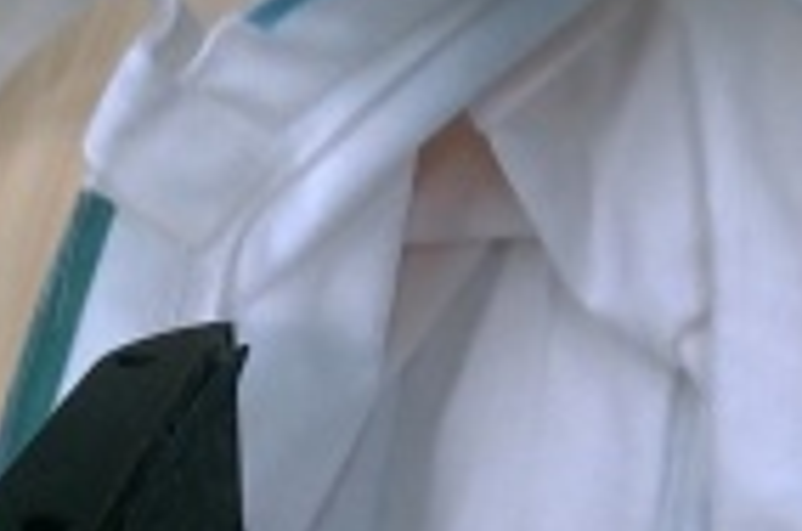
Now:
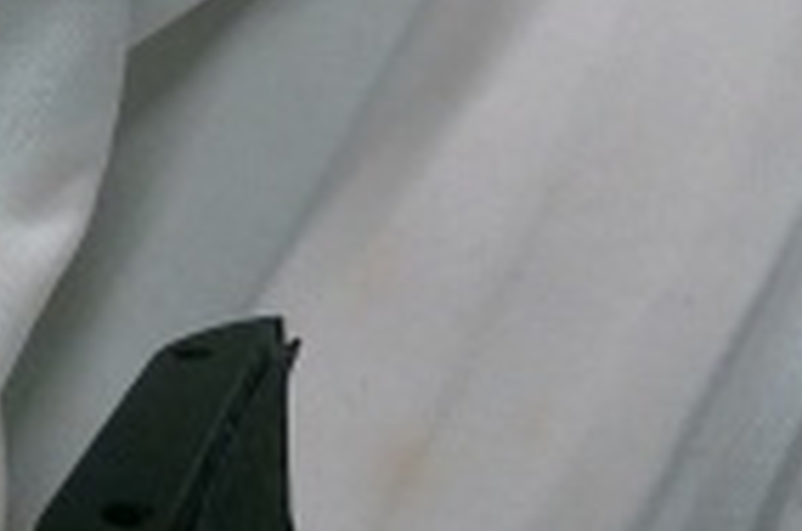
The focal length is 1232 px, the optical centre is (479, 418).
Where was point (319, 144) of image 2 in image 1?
out of view
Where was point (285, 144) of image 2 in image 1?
out of view
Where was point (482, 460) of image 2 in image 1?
out of view
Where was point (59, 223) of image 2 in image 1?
out of view
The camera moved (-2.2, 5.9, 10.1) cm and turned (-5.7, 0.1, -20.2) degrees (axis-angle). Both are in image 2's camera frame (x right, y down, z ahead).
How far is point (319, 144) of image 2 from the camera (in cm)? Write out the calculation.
Match in image 1: out of view, so can't triangulate
Estimated depth: about 19.3 cm
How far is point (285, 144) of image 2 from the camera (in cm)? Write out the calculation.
Match in image 1: out of view, so can't triangulate
Estimated depth: about 19.4 cm
